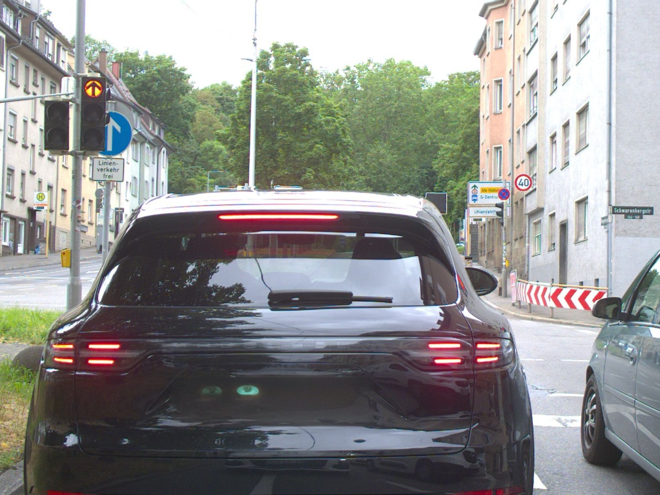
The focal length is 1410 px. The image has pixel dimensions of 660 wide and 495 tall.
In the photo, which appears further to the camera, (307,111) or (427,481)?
(307,111)

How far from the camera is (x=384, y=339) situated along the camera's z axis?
491 centimetres

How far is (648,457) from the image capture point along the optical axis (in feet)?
26.2

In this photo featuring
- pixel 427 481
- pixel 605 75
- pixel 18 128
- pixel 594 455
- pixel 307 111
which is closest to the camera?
pixel 427 481

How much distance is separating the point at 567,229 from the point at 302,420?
42334 mm

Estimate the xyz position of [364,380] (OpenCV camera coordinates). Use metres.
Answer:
(0.12, 0.45, 4.84)

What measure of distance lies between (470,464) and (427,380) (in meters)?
0.32

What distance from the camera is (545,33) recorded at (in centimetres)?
5367

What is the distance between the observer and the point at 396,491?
4821 millimetres

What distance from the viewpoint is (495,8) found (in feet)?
217

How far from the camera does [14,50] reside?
70.1m

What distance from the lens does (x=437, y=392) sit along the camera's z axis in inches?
201

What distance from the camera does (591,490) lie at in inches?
336

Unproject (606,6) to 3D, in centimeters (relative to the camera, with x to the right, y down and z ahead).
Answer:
(785, -679, 4005)

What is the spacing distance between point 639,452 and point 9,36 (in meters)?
65.0

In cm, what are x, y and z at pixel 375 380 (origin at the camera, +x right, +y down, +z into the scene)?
(16, 45, 480)

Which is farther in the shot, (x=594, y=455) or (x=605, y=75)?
(x=605, y=75)

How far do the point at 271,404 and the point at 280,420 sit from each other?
6 centimetres

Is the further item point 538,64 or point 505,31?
point 505,31

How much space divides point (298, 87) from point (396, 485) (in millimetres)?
57814

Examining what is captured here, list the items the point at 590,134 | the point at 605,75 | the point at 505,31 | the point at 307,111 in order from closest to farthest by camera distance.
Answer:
1. the point at 605,75
2. the point at 590,134
3. the point at 307,111
4. the point at 505,31

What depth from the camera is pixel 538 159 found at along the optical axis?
177ft

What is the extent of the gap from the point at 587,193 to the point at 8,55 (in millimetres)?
36514
